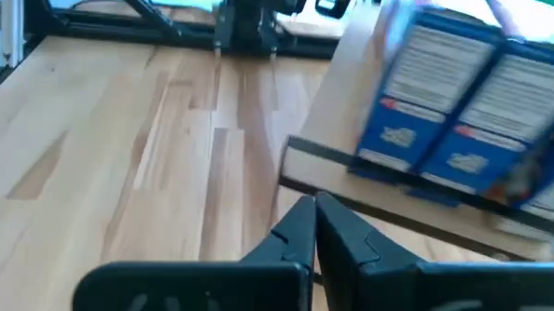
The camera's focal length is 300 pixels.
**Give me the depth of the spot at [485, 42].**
5.5 in

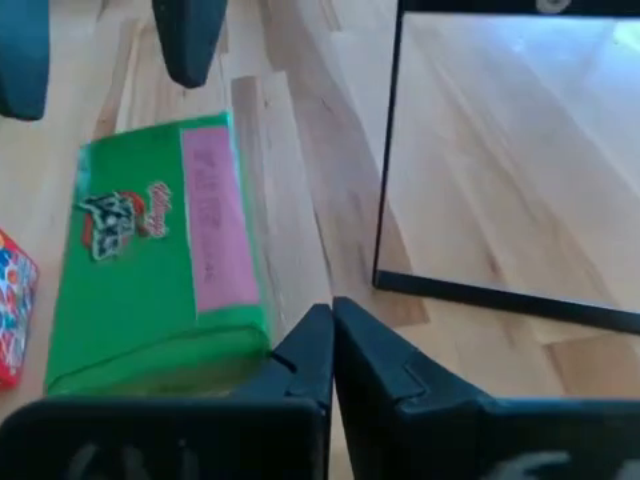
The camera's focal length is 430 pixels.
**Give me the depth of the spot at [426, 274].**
8.8 in

